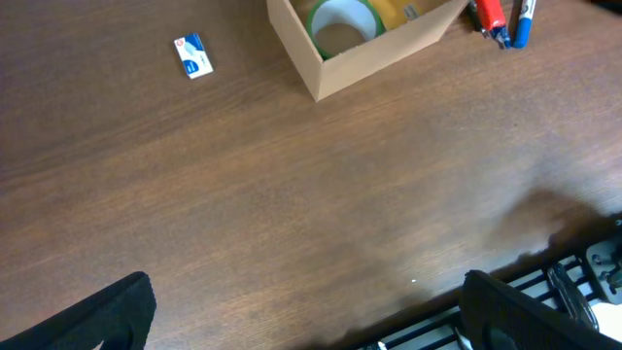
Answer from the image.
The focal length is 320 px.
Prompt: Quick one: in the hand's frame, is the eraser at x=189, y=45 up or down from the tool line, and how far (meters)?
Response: 0.045 meters up

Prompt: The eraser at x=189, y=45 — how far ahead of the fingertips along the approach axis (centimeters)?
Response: approx. 36.2 centimeters

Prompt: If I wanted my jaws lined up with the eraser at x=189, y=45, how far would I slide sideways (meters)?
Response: 0.157 meters to the left

